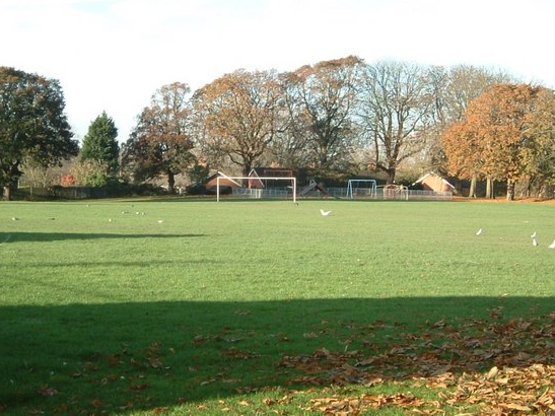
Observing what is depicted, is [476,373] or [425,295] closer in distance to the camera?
[476,373]

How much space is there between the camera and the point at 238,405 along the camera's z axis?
6069mm

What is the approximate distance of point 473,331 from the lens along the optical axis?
961cm

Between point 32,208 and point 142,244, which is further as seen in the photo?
point 32,208

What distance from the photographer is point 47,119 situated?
7966 cm

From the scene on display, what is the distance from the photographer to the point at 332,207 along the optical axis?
6364cm

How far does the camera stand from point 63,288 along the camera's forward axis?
43.4 feet

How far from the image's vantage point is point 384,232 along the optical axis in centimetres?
3127

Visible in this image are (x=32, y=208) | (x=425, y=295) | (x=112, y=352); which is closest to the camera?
(x=112, y=352)

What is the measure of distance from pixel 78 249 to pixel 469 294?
12.3 m

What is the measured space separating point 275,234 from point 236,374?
70.0ft

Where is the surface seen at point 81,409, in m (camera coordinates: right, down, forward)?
(-1.72, 1.77, 6.04)

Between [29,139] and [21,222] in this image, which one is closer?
[21,222]

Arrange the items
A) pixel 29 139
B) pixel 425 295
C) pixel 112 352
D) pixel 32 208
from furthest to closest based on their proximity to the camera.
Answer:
pixel 29 139 → pixel 32 208 → pixel 425 295 → pixel 112 352

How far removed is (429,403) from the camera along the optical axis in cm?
595

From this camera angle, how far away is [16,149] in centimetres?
7804

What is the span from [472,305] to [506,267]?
6922 mm

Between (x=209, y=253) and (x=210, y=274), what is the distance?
4.75m

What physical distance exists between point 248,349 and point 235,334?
0.91 meters

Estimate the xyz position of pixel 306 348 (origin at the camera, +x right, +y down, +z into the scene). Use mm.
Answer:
(367, 1752, 8517)

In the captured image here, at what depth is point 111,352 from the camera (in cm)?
817

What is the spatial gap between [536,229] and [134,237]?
20.8 m

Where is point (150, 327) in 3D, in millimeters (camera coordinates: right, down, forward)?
(-1802, 1695, 9769)
